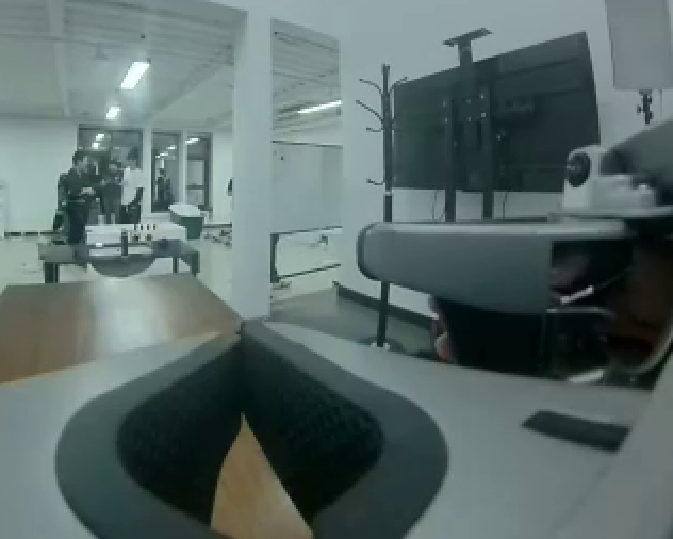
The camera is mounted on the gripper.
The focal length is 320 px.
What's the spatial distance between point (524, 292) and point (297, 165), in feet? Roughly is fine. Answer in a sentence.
It's about 10 feet.
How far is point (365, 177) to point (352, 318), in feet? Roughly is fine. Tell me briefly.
Estimated: 4 feet.
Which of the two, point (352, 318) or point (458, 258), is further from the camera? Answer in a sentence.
My answer is point (352, 318).
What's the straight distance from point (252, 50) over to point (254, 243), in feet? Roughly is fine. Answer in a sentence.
It's about 5 feet.
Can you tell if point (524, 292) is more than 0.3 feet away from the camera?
yes
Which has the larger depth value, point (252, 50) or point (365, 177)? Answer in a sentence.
Point (365, 177) is farther.
